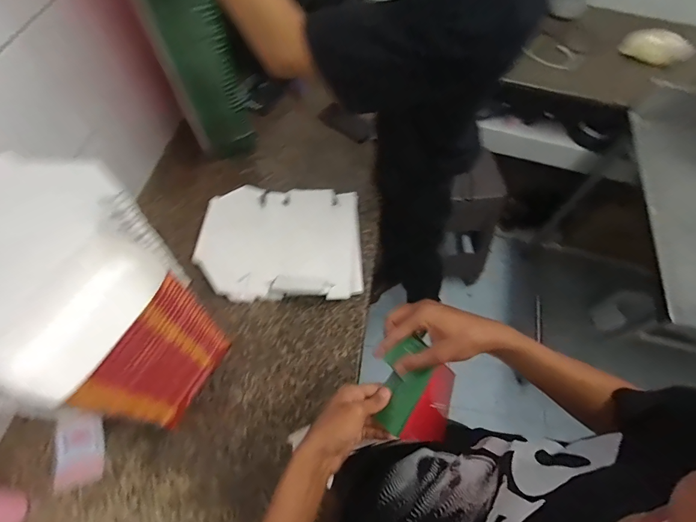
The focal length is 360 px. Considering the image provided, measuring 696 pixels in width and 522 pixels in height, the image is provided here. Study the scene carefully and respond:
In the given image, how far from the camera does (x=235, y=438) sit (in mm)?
656

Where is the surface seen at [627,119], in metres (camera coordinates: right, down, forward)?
(0.873, -0.442, 1.137)

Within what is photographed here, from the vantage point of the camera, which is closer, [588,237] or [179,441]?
[179,441]

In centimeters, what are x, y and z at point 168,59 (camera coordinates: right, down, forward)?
(-34.6, -38.8, 70.2)

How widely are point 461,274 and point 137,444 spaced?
139.9 cm

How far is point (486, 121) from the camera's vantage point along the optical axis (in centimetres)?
134.9

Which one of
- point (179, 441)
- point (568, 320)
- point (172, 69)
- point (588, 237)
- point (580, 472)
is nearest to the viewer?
point (580, 472)

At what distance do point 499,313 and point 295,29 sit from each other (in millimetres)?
1556

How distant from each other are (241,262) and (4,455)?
1.651ft

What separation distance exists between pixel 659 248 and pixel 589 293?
0.878m

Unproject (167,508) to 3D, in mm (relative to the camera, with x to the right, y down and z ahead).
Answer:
(-300, 410, 605)

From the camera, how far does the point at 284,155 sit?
113.9cm

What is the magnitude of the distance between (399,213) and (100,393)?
3.661 feet

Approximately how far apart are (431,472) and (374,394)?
12.4 centimetres

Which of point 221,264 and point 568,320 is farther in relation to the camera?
point 568,320

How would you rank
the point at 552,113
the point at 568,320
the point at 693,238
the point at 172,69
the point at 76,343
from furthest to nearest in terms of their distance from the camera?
the point at 568,320, the point at 552,113, the point at 693,238, the point at 172,69, the point at 76,343

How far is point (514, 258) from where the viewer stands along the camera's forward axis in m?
1.829

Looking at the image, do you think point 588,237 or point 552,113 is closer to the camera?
point 552,113

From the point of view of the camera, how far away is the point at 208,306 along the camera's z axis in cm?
75.1

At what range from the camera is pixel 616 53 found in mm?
1242

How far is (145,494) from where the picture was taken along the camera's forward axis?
0.612 m

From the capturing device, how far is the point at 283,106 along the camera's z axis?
108.2cm

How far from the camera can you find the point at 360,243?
85.9 cm
